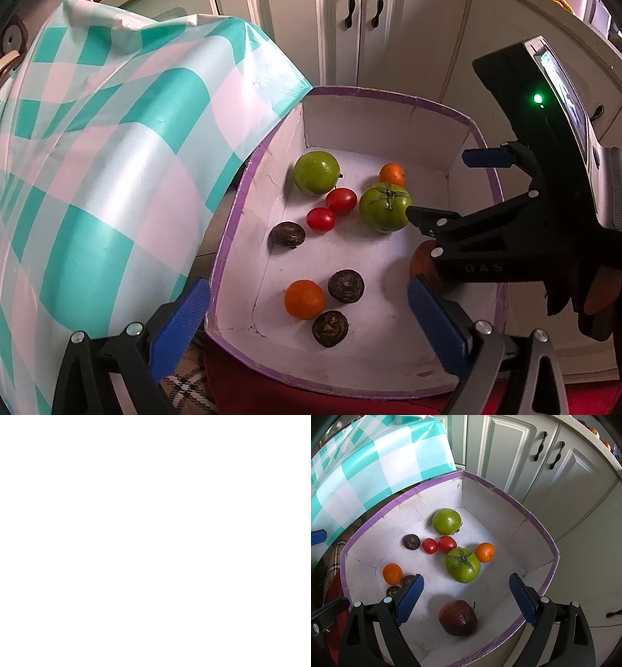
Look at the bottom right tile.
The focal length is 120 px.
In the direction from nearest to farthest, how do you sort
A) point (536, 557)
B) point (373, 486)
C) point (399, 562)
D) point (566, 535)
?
1. point (373, 486)
2. point (536, 557)
3. point (399, 562)
4. point (566, 535)

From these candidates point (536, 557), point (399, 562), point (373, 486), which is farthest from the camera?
point (399, 562)

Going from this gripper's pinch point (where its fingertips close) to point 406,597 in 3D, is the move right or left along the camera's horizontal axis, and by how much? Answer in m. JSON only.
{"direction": "left", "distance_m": 0.044}

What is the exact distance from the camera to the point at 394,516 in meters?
0.19

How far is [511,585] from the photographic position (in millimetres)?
98

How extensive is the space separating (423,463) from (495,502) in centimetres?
14.5

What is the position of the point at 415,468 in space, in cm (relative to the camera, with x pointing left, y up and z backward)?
(7.8, 11.3, -14.2)

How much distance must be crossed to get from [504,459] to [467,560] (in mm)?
396

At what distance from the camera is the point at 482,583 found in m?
0.21

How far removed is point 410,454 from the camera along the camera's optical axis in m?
0.12

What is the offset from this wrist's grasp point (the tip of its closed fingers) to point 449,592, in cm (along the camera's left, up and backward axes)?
(3.3, -5.2, -7.1)

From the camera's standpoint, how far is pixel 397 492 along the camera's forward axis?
0.16 meters

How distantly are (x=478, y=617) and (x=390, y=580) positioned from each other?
173 mm

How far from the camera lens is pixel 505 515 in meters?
0.21

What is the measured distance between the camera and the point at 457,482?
0.23 meters

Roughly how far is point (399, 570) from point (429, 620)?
0.355 feet

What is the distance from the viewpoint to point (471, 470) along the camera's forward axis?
443 mm

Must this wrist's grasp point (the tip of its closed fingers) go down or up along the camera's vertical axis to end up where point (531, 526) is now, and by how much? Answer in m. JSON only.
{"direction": "up", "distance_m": 0.064}

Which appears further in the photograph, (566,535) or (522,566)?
(566,535)

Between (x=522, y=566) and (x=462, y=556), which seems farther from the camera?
(x=522, y=566)

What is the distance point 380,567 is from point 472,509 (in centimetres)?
25.1

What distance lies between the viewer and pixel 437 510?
258 millimetres

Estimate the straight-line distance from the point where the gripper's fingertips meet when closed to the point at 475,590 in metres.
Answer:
0.09

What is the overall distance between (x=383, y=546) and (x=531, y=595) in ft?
0.87

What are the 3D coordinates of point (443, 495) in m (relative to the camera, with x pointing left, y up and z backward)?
(0.051, 0.102, -0.236)

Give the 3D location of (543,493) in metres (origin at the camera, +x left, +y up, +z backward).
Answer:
(-0.305, 0.200, -0.373)
